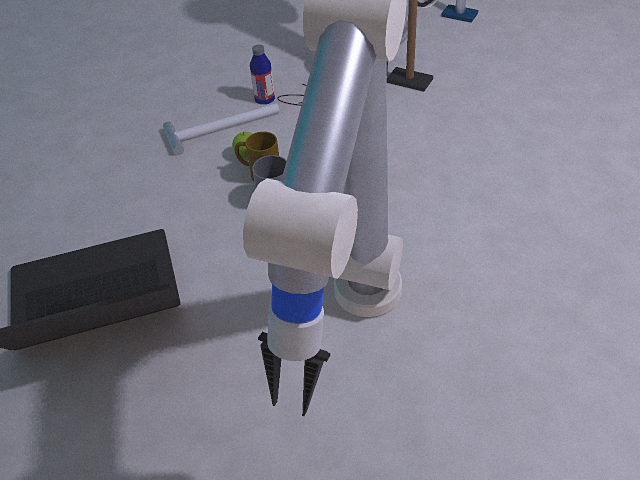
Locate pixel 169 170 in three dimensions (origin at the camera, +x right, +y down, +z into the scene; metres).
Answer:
(-0.361, -0.167, 1.662)

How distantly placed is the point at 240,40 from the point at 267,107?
0.40m

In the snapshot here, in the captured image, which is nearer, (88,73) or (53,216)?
(53,216)

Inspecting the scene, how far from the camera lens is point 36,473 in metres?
1.14

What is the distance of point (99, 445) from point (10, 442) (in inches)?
6.16

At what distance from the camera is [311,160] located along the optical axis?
2.681 ft

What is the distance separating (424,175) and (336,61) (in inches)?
30.92

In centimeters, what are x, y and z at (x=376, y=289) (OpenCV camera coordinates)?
(10.7, 9.3, 131.0)

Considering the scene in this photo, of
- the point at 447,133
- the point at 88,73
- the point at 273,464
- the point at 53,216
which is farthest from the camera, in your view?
the point at 88,73

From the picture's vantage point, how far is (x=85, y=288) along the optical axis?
4.586 feet

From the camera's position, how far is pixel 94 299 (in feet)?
4.52

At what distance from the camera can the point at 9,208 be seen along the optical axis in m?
1.60

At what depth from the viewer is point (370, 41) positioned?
86.5 cm

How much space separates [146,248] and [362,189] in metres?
0.58

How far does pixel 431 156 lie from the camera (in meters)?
1.64

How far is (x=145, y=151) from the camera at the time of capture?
1.72 meters

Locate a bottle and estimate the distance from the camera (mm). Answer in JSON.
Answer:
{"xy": [261, 76], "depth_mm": 1767}

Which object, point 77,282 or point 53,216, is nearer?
point 77,282
